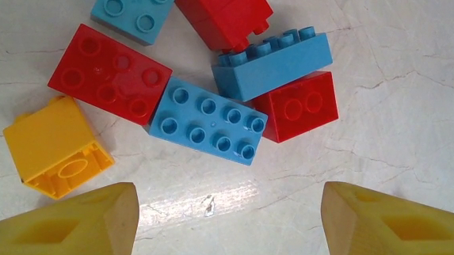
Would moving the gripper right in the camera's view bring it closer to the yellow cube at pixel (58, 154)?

no

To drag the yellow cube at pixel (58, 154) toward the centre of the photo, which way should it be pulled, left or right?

right

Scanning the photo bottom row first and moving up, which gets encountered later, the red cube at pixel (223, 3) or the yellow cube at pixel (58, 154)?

the red cube

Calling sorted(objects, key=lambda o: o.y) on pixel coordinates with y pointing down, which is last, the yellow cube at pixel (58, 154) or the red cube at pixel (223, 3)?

the yellow cube

